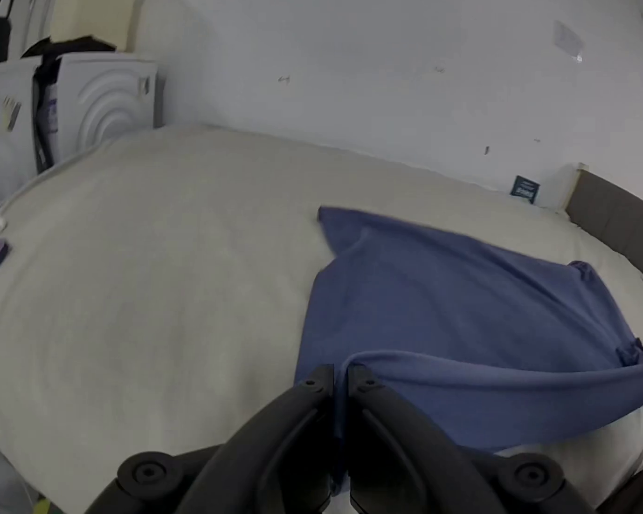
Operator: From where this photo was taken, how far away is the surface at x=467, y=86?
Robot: The camera is 88.5 centimetres from the surface at x=467, y=86.
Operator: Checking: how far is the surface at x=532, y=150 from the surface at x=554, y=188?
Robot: Around 29.1 centimetres, point to point.
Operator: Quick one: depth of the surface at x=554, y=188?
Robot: Looks like 105.5 centimetres.
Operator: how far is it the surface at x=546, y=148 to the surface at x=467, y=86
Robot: 55.9 centimetres or so.
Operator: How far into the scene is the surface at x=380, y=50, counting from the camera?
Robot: Approximately 86.2 centimetres.
